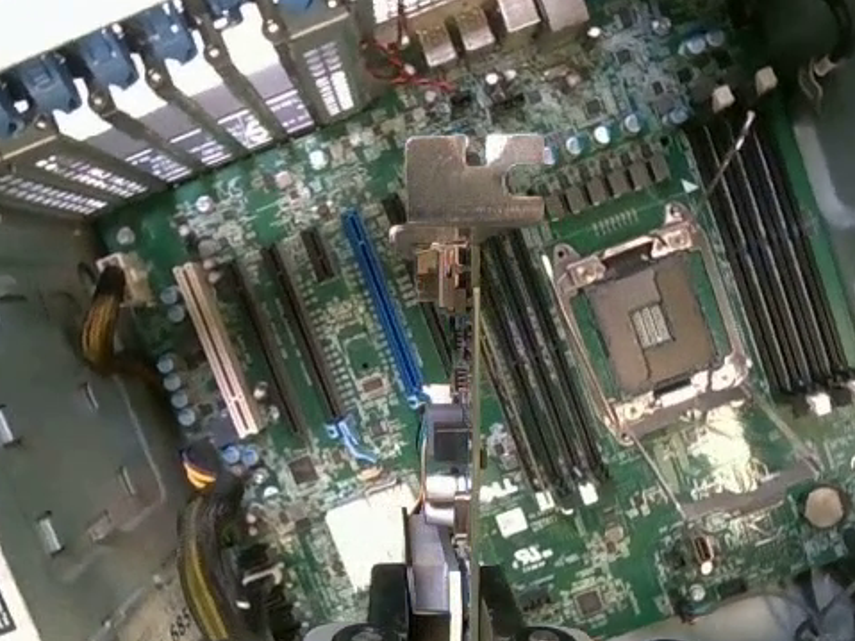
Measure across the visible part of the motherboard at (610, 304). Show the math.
Physical span ≈ 30.5 cm
Endpoints: (221, 456), (822, 222)
Apparent span = sqrt((822 - 221)^2 + (456 - 222)^2) = 645 px
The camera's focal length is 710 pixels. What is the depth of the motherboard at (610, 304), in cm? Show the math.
Distance from the camera = focal length * physical span / apparent span = 710 * 30.5 / 645 = 33.6 cm
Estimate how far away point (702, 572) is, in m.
0.336
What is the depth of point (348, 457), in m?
0.345
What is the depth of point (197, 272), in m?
0.327
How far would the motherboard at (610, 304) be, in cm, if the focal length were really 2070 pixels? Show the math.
Distance from the camera = focal length * physical span / apparent span = 2070 * 30.5 / 645 = 97.9 cm
